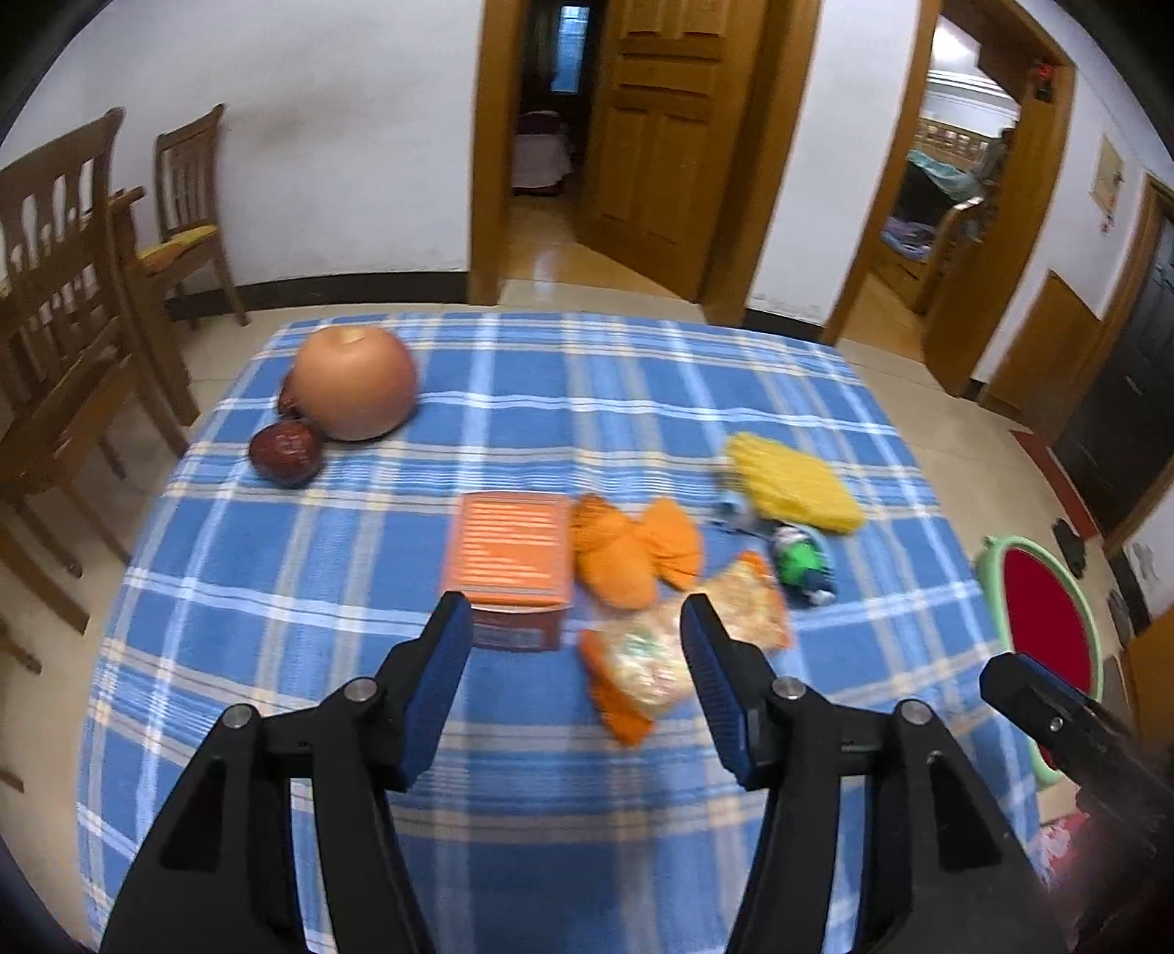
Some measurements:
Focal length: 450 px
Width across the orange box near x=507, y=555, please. Just about 4.6 centimetres.
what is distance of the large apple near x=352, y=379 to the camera 21.2 centimetres, roughly.
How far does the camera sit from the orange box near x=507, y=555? About 15.8 centimetres.
